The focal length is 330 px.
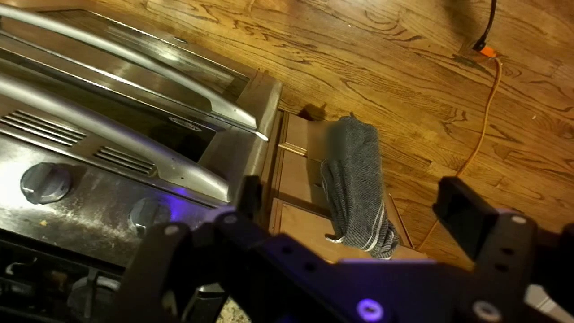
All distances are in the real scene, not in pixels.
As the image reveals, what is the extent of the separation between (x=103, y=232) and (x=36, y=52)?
18.94 inches

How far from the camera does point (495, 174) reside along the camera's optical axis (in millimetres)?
1364

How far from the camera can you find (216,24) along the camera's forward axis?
116.2cm

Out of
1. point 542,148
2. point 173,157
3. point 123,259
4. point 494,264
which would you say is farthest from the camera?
point 542,148

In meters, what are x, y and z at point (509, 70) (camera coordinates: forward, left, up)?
(1.179, -0.789, 0.329)

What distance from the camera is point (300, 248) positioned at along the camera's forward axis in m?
0.093

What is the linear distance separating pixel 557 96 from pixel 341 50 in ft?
2.667

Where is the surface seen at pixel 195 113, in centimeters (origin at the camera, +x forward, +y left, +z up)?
(69.5, 19.9, 10.4)

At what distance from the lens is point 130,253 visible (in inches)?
15.79

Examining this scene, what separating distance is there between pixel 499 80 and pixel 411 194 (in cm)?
54.7

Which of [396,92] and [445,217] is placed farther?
[396,92]

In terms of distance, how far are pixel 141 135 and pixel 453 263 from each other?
159.5 cm

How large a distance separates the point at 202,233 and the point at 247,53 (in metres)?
1.174

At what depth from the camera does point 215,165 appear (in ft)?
1.820

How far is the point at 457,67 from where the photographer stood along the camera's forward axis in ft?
3.890

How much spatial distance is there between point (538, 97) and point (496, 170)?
31.4cm

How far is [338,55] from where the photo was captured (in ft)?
3.910

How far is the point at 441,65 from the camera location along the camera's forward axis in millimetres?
1186

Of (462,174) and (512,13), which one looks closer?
(512,13)

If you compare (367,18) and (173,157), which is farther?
(367,18)

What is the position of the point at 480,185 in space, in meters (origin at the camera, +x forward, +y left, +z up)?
(1.391, -0.809, -0.099)

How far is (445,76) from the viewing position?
3.946ft

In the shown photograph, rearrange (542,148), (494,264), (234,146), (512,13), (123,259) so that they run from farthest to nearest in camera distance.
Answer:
1. (542,148)
2. (512,13)
3. (234,146)
4. (123,259)
5. (494,264)
